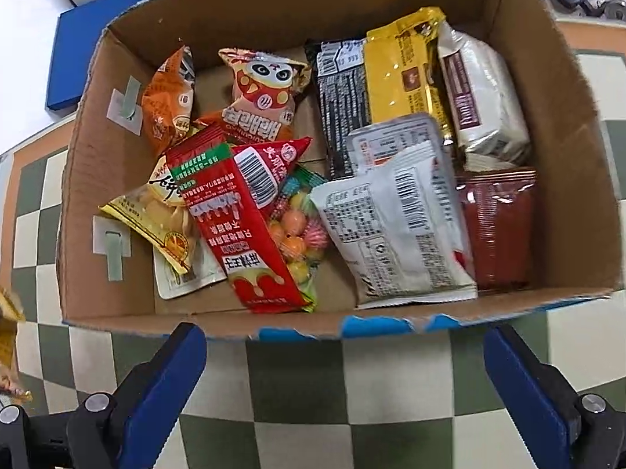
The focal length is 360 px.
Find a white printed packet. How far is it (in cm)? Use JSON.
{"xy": [383, 218], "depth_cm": 19.4}
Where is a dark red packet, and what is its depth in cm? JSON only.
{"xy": [496, 200], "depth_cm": 20.1}
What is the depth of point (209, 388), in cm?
25.7
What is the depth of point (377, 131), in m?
0.215
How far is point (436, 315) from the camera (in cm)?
13.7
